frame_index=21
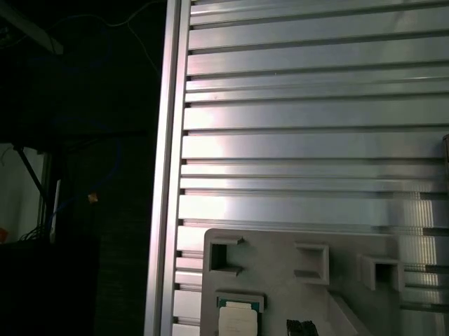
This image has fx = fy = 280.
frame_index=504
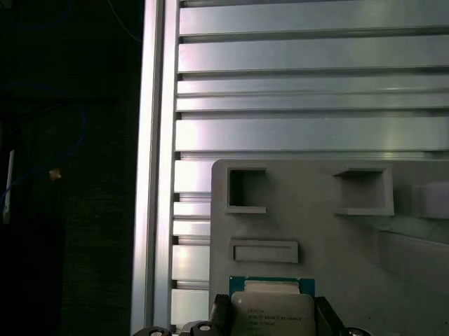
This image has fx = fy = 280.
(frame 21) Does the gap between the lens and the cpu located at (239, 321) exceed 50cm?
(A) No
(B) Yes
(A)
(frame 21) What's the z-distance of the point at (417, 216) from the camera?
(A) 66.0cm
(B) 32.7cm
(B)
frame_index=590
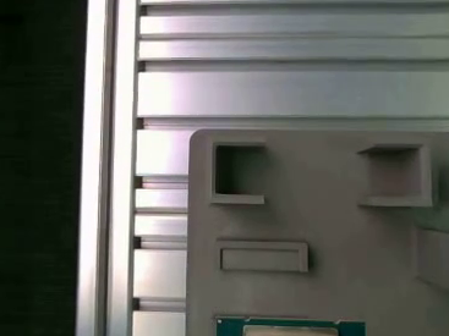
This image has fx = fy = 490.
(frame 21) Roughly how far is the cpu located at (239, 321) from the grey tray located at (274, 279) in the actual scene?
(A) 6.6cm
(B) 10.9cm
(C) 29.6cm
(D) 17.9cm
(A)
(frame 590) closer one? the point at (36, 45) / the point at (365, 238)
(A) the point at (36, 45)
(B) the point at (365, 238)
(B)
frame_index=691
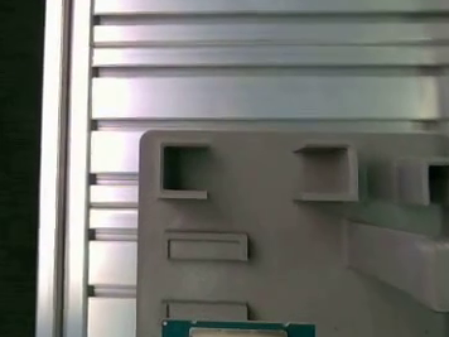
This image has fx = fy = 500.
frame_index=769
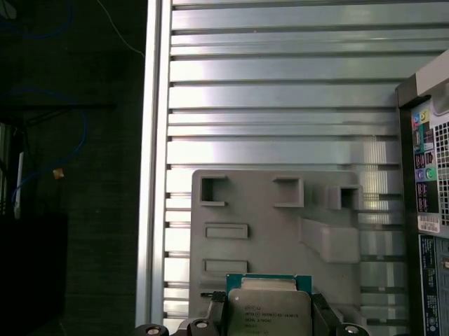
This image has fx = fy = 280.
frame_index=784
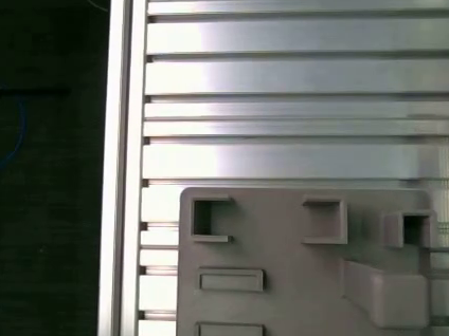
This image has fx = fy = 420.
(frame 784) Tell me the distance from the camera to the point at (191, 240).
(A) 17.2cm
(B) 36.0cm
(B)
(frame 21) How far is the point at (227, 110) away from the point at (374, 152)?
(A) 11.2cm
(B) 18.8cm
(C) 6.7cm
(B)
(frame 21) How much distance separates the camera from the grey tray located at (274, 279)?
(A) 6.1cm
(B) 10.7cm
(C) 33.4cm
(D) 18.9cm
(C)
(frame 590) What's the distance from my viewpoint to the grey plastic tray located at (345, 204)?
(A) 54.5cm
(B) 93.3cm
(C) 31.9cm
(C)
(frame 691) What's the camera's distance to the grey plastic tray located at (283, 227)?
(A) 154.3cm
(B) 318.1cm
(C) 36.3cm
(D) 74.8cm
(C)
